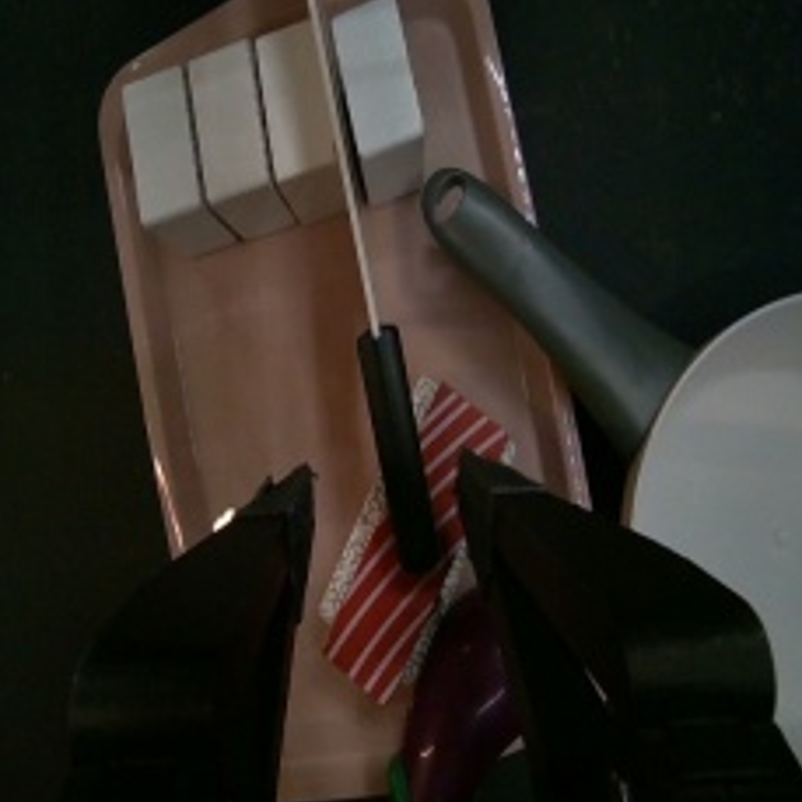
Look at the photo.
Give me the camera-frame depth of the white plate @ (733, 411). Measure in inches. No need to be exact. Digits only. 7
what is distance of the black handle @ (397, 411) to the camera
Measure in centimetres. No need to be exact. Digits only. 15
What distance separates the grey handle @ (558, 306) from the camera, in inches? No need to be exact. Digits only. 7
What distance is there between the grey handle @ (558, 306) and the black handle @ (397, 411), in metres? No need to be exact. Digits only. 0.06
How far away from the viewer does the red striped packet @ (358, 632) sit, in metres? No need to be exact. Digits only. 0.17
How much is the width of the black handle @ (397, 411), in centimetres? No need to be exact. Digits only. 1
